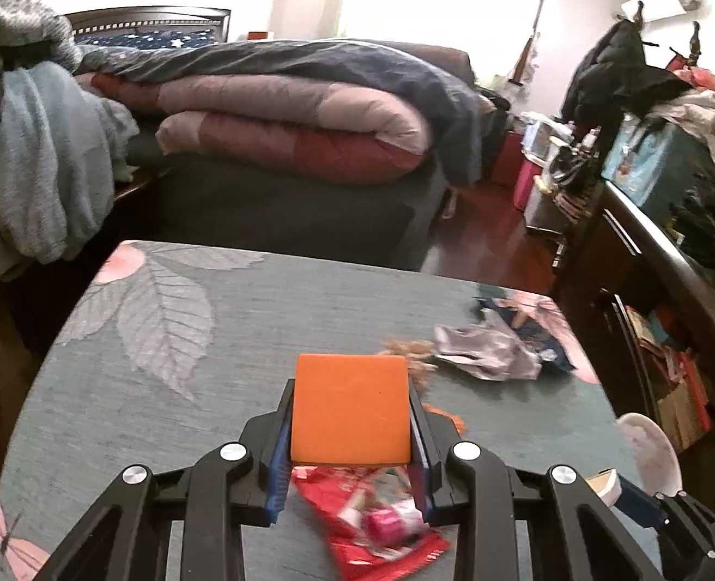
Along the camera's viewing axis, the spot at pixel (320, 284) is 0.341 m out.
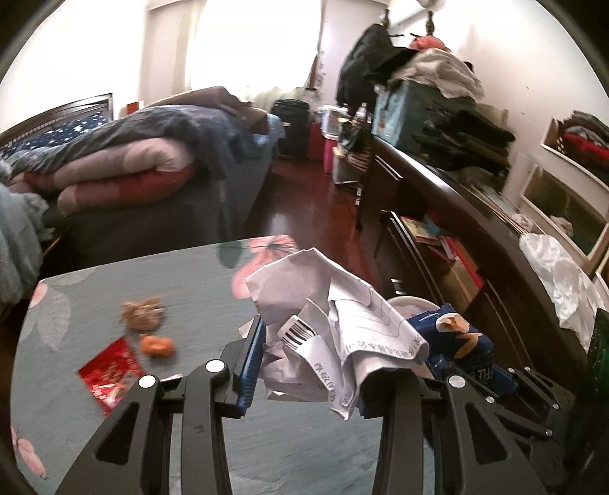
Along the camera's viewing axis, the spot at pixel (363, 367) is 0.069 m out.
